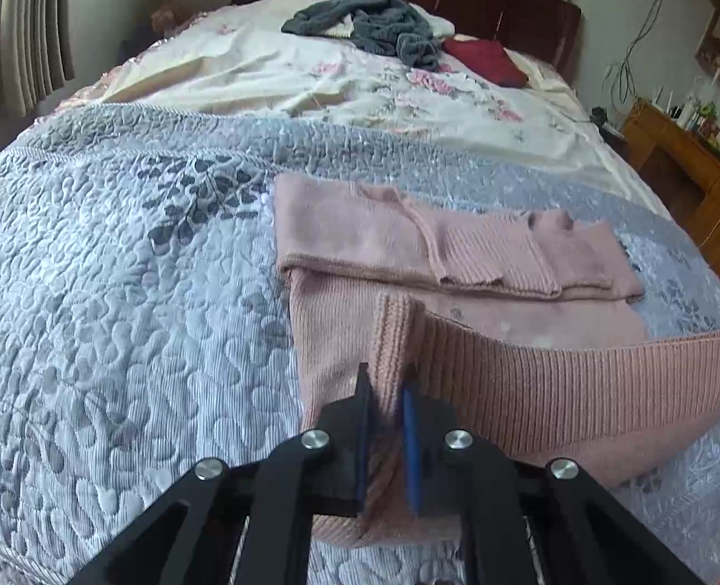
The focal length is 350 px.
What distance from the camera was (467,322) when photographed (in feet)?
1.05

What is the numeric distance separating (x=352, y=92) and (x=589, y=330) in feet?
2.17

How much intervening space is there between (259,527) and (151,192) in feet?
1.33

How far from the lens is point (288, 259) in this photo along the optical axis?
305 millimetres

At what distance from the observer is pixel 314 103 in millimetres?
577

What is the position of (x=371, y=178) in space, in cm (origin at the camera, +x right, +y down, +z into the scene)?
(1.6, -16.9, 48.8)

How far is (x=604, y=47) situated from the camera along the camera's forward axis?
4.269 ft

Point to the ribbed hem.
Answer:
(580, 388)

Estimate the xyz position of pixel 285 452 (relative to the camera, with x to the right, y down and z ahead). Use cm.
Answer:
(-1.8, 3.7, 7.3)

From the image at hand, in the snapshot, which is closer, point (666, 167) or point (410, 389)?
point (410, 389)

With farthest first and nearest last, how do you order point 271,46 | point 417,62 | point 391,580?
1. point 417,62
2. point 271,46
3. point 391,580

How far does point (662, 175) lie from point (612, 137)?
1.531 ft

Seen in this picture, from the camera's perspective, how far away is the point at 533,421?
0.514 ft

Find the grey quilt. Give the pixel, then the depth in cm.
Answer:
[104,316], 22.8 cm

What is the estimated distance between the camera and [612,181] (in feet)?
2.28

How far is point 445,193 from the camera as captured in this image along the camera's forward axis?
1.665 ft

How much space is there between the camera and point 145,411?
0.20 metres

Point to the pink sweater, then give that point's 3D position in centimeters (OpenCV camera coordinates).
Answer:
(457,271), at (10.1, -2.2, 34.7)

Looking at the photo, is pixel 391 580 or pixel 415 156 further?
pixel 415 156

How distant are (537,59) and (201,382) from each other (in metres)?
1.87
